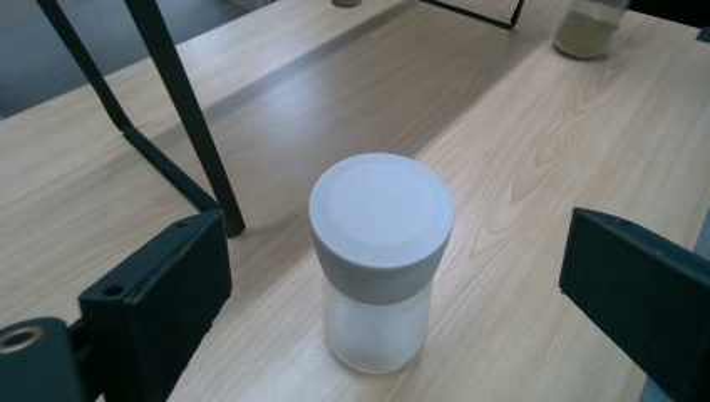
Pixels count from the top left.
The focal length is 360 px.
the spot at [513, 359] distance from viewpoint - 294 millimetres
distance from camera to the spot at [635, 193] - 404 millimetres
dist the spot at [635, 193] to the spot at [613, 180] - 26 millimetres
shallower of the spot at [526, 71] and the spot at [545, 124] - The spot at [545, 124]
the spot at [498, 106] vs the spot at [613, 180] nearer - The spot at [613, 180]
